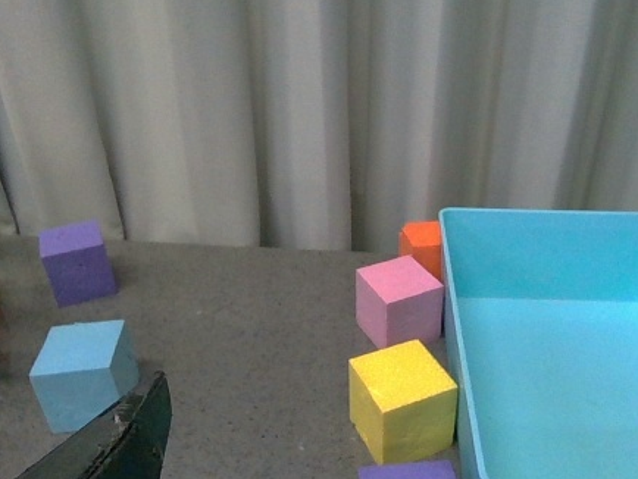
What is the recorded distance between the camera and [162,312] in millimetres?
602

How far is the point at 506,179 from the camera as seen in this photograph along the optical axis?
68.3cm

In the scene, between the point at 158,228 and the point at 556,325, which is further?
the point at 158,228

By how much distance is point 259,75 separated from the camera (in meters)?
0.647

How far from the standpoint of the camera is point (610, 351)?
1.701 ft

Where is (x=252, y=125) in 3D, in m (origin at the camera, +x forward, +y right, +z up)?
(0.666, -0.074, 0.128)

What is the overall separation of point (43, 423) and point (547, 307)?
0.475 meters

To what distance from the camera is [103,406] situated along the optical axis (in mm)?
452

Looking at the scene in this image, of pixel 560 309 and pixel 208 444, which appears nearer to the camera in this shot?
pixel 208 444

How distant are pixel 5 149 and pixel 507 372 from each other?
0.618 metres

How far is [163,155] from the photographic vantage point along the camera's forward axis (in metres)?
0.682

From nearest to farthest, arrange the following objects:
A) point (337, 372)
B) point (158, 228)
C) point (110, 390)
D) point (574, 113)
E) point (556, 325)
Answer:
point (110, 390) → point (337, 372) → point (556, 325) → point (574, 113) → point (158, 228)

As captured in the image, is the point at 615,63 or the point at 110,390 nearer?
the point at 110,390

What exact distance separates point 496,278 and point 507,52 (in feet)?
0.805

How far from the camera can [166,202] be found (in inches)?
28.19

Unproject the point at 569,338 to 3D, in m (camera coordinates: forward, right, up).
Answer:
(0.538, 0.237, -0.094)

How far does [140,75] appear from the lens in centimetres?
64.4

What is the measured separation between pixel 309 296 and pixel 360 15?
0.297 metres

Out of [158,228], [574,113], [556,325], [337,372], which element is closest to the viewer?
[337,372]

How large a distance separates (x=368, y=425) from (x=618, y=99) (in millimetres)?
466

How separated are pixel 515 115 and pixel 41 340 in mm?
544

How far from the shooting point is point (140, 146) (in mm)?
691

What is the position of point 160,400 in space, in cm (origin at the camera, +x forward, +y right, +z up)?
(9.7, -2.6, -2.6)
